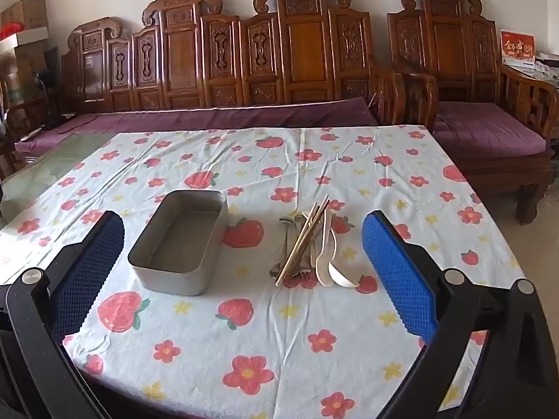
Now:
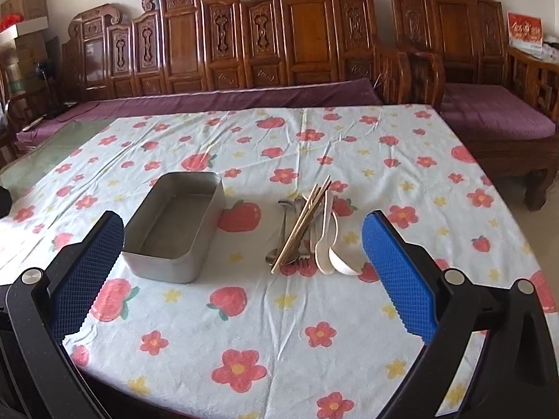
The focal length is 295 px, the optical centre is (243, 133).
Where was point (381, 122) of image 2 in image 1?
[376, 142]
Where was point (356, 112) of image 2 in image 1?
[352, 132]
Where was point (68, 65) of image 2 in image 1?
[67, 77]
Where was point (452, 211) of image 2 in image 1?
[443, 228]
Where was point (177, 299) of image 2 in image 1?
[187, 310]
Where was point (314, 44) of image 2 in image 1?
[311, 63]
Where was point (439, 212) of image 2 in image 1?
[431, 229]
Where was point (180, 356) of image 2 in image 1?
[193, 363]
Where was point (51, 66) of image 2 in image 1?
[51, 76]
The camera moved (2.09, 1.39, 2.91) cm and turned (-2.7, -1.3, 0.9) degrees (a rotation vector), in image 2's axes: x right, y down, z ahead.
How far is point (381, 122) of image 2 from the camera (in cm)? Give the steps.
Same point in image 1: (376, 142)
Lens distortion: too large to triangulate
Depth by eye ~ 72.1 cm
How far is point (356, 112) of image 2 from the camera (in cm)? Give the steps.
Same point in image 1: (352, 132)
Lens distortion: too large to triangulate
Depth by eye ~ 80.0 cm
